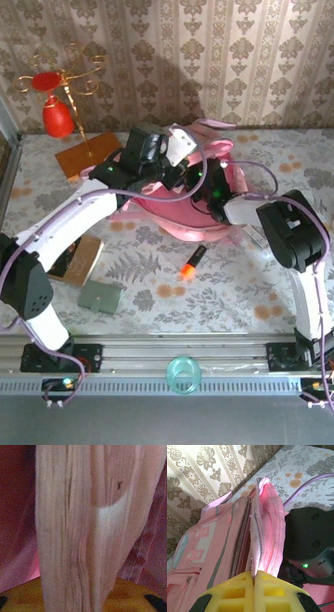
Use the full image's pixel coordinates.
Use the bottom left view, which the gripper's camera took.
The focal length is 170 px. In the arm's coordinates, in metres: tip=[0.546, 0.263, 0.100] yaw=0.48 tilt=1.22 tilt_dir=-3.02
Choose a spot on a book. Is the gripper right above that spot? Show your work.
Book: pixel (76, 517)
Spot straight below the gripper: (75, 577)
Error right in the picture ≈ 0.032 m
Error up in the picture ≈ 0.037 m
Picture right, in the arm's axes = (cos(yaw), sin(yaw)) = (cos(0.48), sin(0.48)) = (0.887, 0.462)
Picture up, in the arm's axes = (-sin(yaw), cos(yaw)) = (-0.462, 0.887)
Move = error right × picture right + error up × picture up = 0.032 × (0.887, 0.462) + 0.037 × (-0.462, 0.887) = (0.011, 0.048) m
New position = tip + move = (0.546, 0.263) + (0.011, 0.048) = (0.557, 0.311) m
Distance to move = √(0.011² + 0.048²) = 0.049 m
Lined up (within 0.02 m)? 0.049 ≥ 0.02, so no
